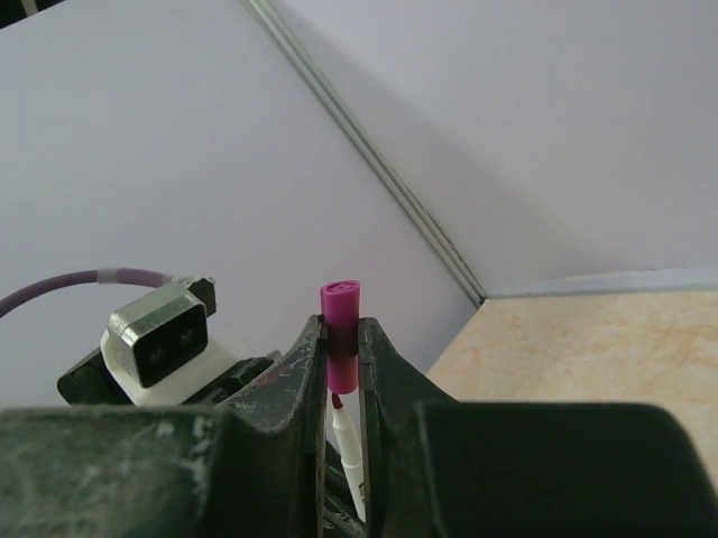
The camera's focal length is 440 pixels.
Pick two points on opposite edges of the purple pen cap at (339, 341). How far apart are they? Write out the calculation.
Physical span: about 4.0 cm
Edges: (339, 281), (339, 393)
Span in pixels = 393 - 281 = 112 px
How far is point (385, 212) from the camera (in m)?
0.96
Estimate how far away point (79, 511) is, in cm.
3.0
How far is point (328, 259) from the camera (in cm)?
89.3
